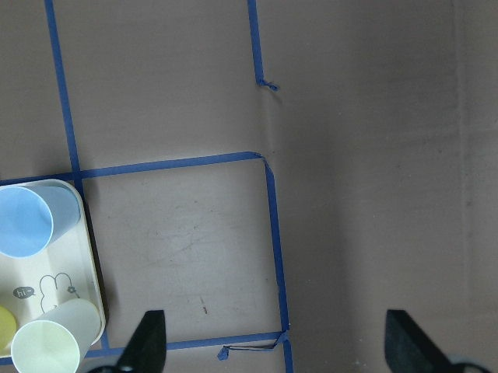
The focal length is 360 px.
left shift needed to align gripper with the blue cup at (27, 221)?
Yes

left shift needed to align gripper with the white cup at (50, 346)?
Yes

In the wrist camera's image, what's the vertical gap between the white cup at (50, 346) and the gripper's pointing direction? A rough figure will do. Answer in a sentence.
To line the gripper up with the white cup at (50, 346) in its own frame, it must move 17cm down.

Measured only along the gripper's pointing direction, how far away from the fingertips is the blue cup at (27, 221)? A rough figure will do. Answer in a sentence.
The fingertips would draw even with the blue cup at (27, 221) after a forward move of 27cm.

